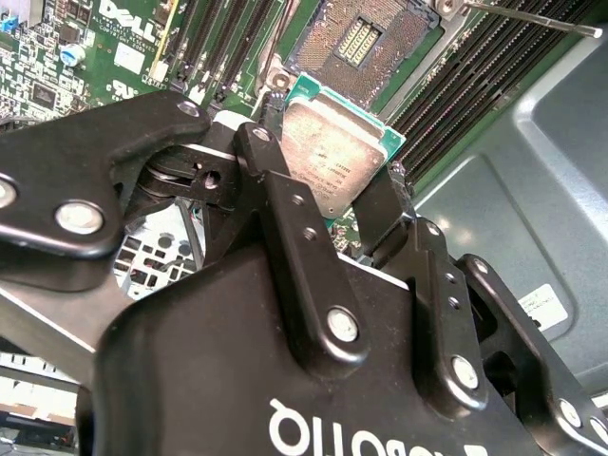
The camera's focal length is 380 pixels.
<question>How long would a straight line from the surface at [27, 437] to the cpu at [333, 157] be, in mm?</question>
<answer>2807 mm</answer>
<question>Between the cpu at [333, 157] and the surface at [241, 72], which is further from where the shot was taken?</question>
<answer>the surface at [241, 72]</answer>
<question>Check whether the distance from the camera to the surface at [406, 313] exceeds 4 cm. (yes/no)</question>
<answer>yes</answer>
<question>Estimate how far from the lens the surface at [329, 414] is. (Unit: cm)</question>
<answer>6.1 cm</answer>
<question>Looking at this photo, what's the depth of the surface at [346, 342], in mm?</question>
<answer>65 mm</answer>
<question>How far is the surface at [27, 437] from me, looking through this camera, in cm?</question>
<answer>212.0 cm</answer>
